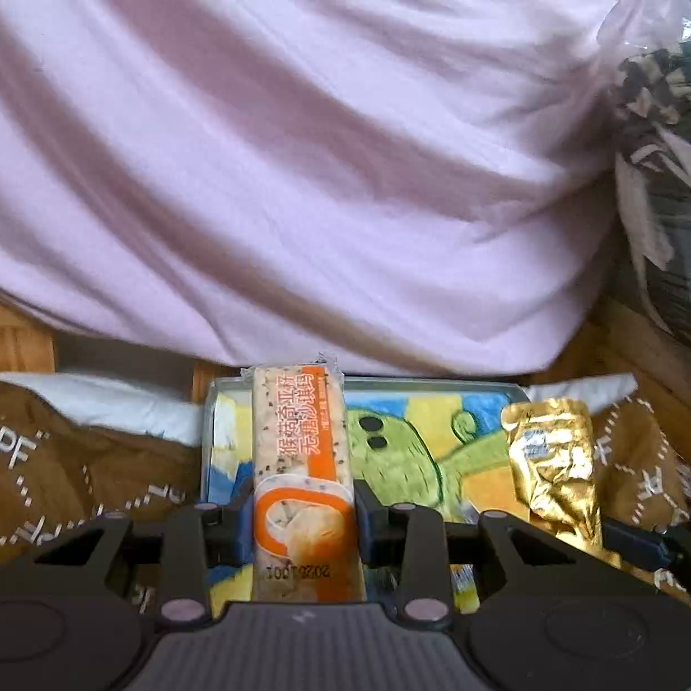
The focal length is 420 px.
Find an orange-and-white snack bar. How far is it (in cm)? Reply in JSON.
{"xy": [298, 448], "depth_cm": 14.3}
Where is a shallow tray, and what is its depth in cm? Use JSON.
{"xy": [414, 386], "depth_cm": 43.6}
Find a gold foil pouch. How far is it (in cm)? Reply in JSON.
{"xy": [553, 470], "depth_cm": 16.6}
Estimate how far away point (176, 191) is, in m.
0.273
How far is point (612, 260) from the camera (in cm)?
47.0
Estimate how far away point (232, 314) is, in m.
0.356
